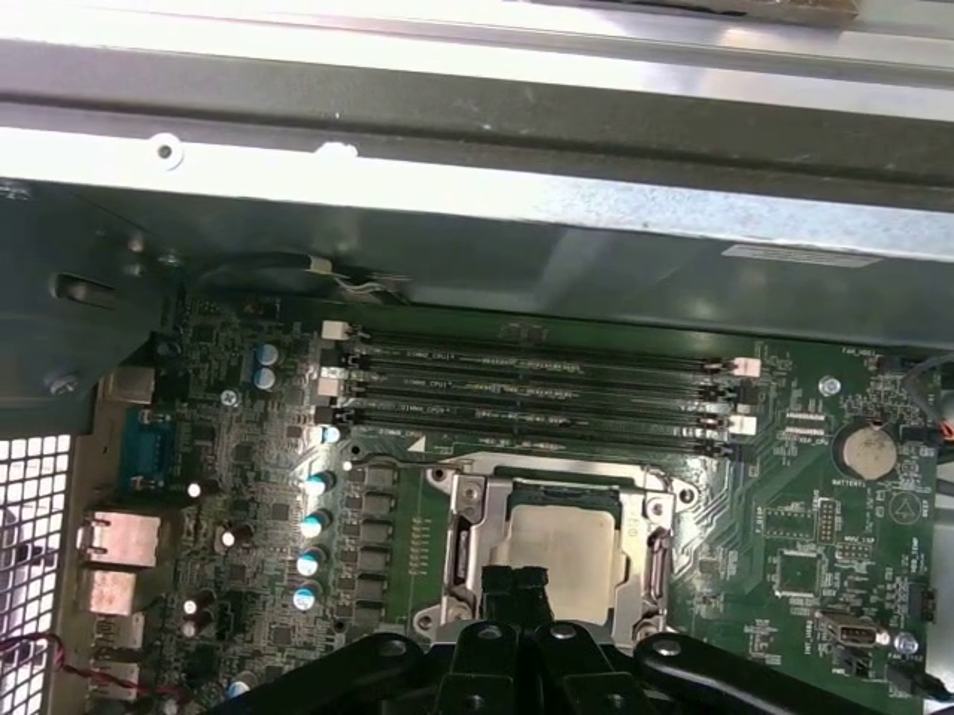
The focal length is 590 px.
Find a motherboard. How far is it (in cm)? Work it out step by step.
Pixel: (333, 461)
Opposite edges: (117, 501), (931, 525)
Span in the image = √((931 − 117)² + (525 − 501)²) = 814 px
Actual span ≈ 30.0 cm
Distance from the camera = focal length × actual span / span in the image = 590 × 30.0 / 814 = 21.7 cm
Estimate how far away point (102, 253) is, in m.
0.148
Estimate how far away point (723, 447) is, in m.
0.218
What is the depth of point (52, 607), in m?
0.185
